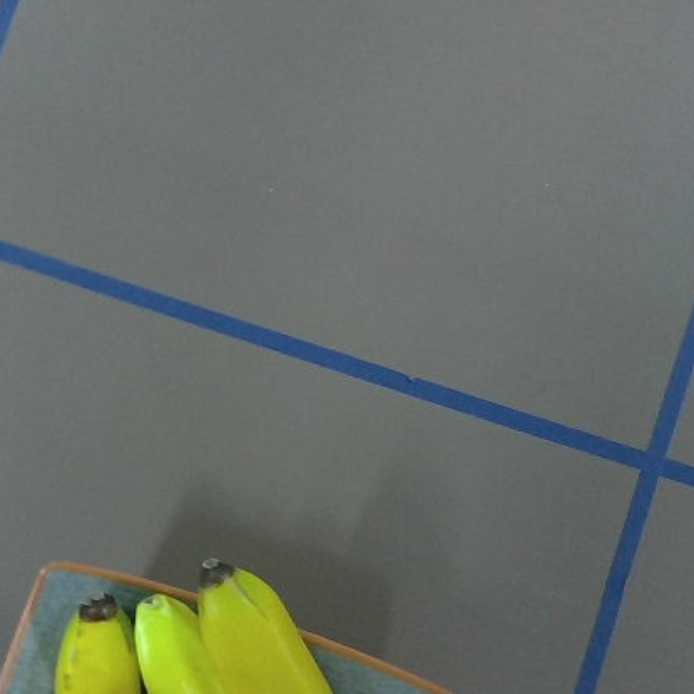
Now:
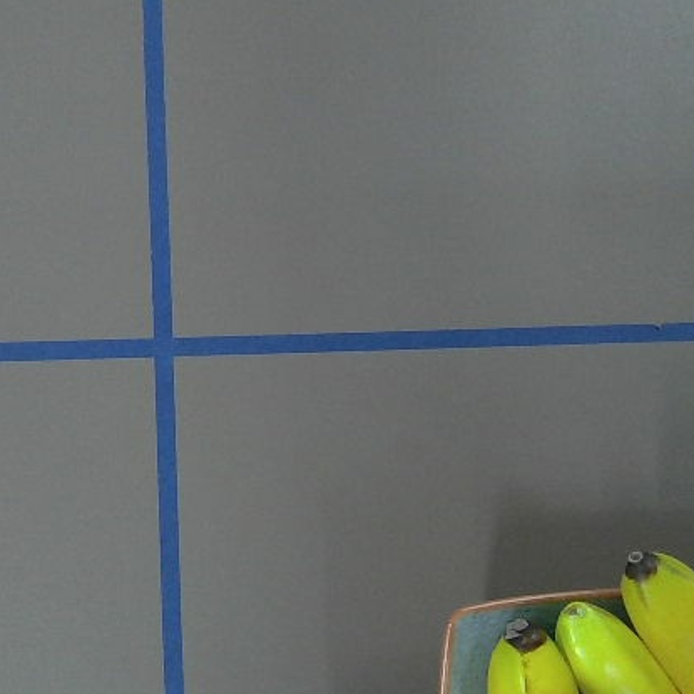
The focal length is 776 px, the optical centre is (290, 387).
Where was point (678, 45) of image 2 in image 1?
[493, 130]
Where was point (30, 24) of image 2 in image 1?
out of view
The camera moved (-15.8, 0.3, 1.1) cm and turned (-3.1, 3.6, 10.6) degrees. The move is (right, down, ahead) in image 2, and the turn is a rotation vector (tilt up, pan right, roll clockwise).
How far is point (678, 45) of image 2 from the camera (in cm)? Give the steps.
In image 1: (493, 130)
Lens distortion: small
Corrected for the turn = (493, 130) rotated by (3.1, -3.6, -10.6) degrees = (391, 57)
Shift in x = 391 - 678 = -287 px
Pixels from centre = 391 - 290 = 101 px
Depth = (focal length * move right - pixels from centre * move ahead) / shift = (776 * (-15.8) - 101 * 1.1) / (-287) = (-12260.8 - 111.1) / (-287) = -12371.9 / (-287) = 43.1 cm
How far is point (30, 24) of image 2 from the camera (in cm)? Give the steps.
In image 1: out of view, so can't triangulate
Depth ≈ 41.3 cm
